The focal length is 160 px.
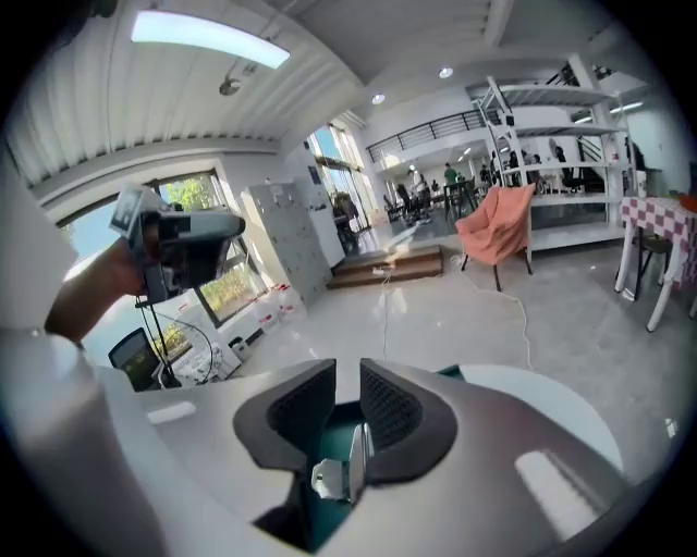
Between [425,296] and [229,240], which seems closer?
[229,240]

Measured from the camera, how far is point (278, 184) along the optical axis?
208.8 cm

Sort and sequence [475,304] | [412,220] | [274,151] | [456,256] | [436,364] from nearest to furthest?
[436,364], [475,304], [456,256], [274,151], [412,220]

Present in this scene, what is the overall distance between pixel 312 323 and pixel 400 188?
423.8cm

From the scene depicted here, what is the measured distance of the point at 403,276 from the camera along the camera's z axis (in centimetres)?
209.0

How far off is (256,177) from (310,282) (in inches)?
75.65

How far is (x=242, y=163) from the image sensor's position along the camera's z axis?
76.70 inches

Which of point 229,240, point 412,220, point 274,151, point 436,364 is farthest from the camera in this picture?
point 412,220

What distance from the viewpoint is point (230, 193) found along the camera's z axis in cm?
187.2

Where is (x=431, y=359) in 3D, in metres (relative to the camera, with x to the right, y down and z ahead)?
(0.563, 0.551, 0.968)

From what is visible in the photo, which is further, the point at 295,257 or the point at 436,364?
the point at 295,257

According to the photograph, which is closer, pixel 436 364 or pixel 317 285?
pixel 436 364

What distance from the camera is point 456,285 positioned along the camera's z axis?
5.075ft

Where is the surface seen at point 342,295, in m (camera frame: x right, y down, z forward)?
(-0.087, 0.253, 2.379)

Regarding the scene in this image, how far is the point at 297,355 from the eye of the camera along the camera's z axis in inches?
58.42

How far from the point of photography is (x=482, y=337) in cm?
90.7

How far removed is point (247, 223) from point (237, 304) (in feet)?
3.929

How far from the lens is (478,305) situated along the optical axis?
117.7cm

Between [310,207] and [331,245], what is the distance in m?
0.771

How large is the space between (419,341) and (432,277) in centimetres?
99.7

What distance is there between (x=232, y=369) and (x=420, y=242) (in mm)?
3027

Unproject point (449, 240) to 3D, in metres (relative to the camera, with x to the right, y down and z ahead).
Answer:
(1.497, -0.554, 2.174)

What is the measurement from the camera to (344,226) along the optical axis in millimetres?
3798
